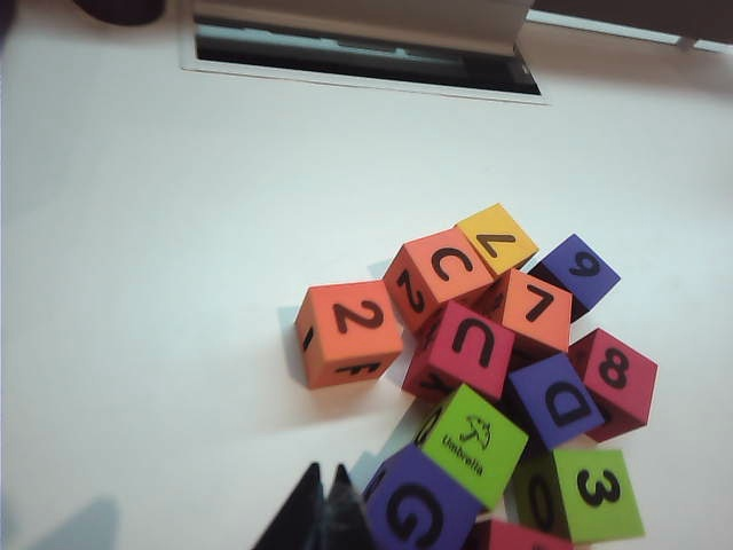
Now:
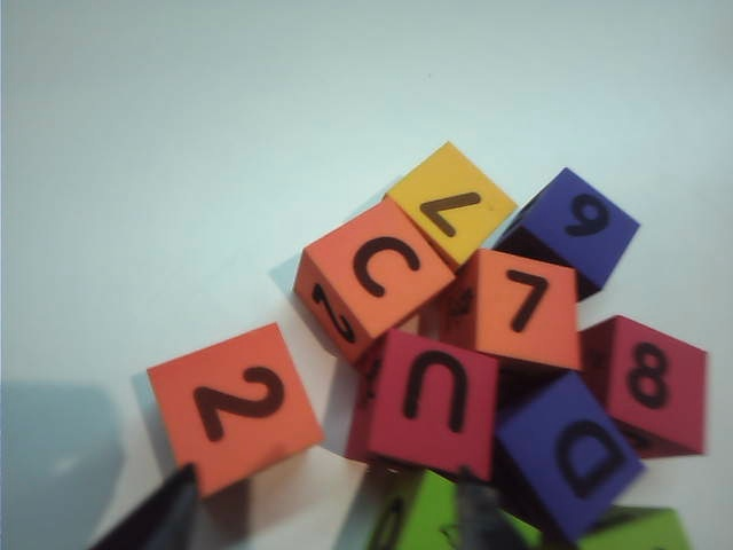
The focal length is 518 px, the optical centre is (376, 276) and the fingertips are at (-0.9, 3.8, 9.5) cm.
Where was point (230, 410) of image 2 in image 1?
[352, 319]
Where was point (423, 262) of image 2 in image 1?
[474, 268]
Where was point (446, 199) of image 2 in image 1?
[493, 235]
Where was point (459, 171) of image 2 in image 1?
[504, 221]
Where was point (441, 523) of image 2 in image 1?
[468, 414]
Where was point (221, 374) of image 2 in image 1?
[349, 300]
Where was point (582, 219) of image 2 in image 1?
[581, 266]
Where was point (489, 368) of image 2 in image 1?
[509, 337]
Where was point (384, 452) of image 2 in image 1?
[437, 366]
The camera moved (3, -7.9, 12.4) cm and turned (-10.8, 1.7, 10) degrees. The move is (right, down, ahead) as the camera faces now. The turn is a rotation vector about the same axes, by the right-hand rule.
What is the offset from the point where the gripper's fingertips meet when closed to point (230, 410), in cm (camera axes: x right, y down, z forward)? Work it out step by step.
Match in image 1: (352, 319)
Lens distortion: small
Without the rotation = (352, 319) rotated by (10.8, -1.7, -10) degrees = (336, 226)
Disparity in y = 226 - 410 = -184 px
Pixels from centre = 226 - 276 = -50 px
Depth = (focal length * move down - pixels from centre * move ahead) / disparity = (518 * (-7.9) - (-50) * 12.4) / (-184) = (-4092.2 - (-620)) / (-184) = -3472.2 / (-184) = 18.9 cm
Right of the camera = (x - centre x) * depth / focal length = (230 - 376) * 18.9 / 518 = -5.3 cm
Down from the camera = (y - centre y) * depth / focal length = (410 - 276) * 18.9 / 518 = 4.9 cm
From the fingertips = (right, down, depth) - fingertips = (-5.3, 4.9, 18.9) - (-0.9, 3.8, 9.5) = (-4.4, 1.1, 9.4) cm
Between the fingers? no
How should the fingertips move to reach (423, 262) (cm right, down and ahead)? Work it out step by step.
Match in image 1: (474, 268)
Lens distortion: small
Without the rotation = (474, 268) rotated by (10.8, -1.7, -10) degrees = (449, 154)
Disparity in y = 154 - 262 = -108 px
Pixels from centre = 154 - 276 = -122 px
Depth = (focal length * move down - pixels from centre * move ahead) / disparity = (518 * (-7.9) - (-122) * 12.4) / (-108) = (-4092.2 - (-1512.8)) / (-108) = -2579.4 / (-108) = 23.9 cm
Right of the camera = (x - centre x) * depth / focal length = (423 - 376) * 23.9 / 518 = 2.2 cm
Down from the camera = (y - centre y) * depth / focal length = (262 - 276) * 23.9 / 518 = -0.6 cm
From the fingertips = (right, down, depth) - fingertips = (2.2, -0.6, 23.9) - (-0.9, 3.8, 9.5) = (3.1, -4.4, 14.4) cm
Between the fingers? no
